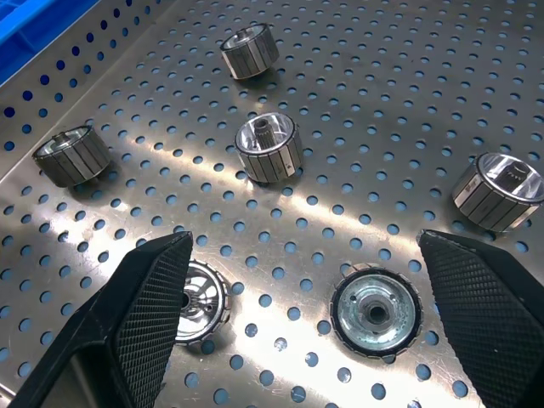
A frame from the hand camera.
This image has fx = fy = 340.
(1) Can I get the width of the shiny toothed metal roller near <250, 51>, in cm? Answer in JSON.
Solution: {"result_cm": 3.8}
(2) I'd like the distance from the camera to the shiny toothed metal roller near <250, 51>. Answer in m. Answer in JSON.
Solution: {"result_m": 0.234}
